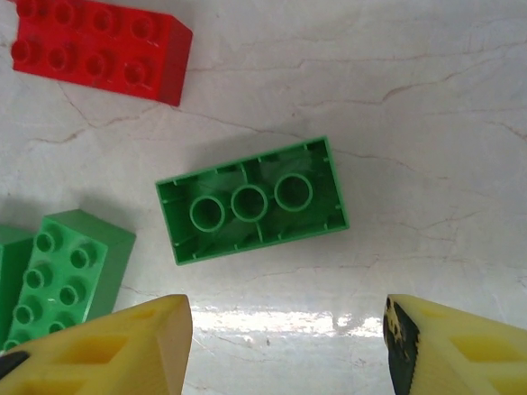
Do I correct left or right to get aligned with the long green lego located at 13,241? left
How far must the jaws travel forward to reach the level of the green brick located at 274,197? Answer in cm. about 4.3 cm
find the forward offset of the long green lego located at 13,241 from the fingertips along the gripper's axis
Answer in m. about 0.052 m
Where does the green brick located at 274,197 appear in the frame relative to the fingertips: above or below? above
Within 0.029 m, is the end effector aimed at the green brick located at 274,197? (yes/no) yes
